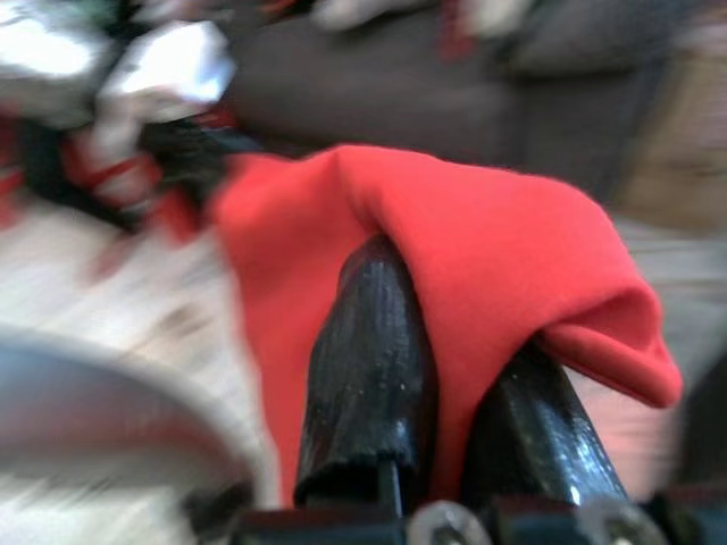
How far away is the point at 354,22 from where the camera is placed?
3.103 feet

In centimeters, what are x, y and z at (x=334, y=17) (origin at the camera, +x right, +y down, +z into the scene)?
(-5.7, -51.8, 95.5)

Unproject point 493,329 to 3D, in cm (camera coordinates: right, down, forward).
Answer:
(1.6, 0.8, 5.5)

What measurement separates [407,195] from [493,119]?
2.934 ft

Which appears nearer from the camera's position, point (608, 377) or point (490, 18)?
point (608, 377)

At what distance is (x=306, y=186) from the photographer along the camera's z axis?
111 mm

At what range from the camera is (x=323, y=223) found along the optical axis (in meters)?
0.108

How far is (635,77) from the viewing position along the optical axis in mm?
791

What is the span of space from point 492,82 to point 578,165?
23.2 centimetres

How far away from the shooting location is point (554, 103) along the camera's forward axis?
85.1cm

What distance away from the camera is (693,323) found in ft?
2.901

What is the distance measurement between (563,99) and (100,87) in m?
0.819

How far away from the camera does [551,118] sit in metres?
0.866

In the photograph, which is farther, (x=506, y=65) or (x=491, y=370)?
(x=506, y=65)

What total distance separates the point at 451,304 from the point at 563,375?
0.017 meters

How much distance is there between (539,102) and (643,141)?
196 millimetres

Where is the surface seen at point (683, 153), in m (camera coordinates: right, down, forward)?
(0.655, -0.231, 0.937)

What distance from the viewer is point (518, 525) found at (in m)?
0.056

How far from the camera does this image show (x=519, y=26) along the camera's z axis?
858 millimetres

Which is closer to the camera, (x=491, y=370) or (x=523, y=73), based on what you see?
(x=491, y=370)

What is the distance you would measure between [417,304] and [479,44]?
3.093ft
